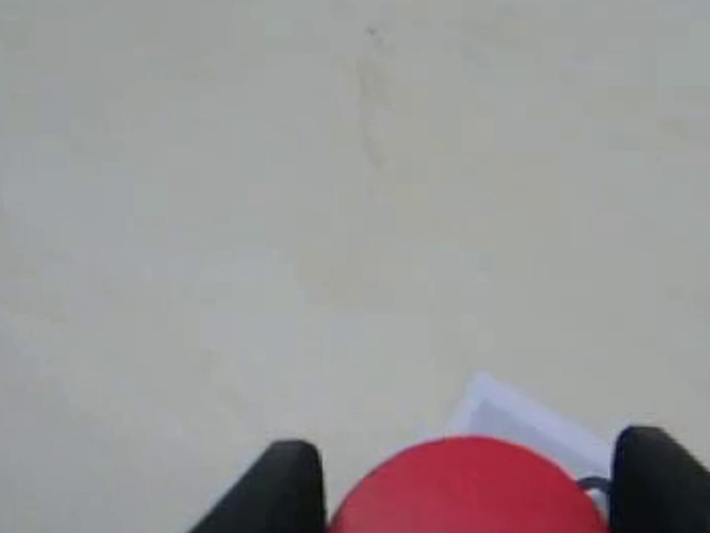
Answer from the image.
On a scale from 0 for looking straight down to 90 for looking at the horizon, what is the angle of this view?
29 degrees
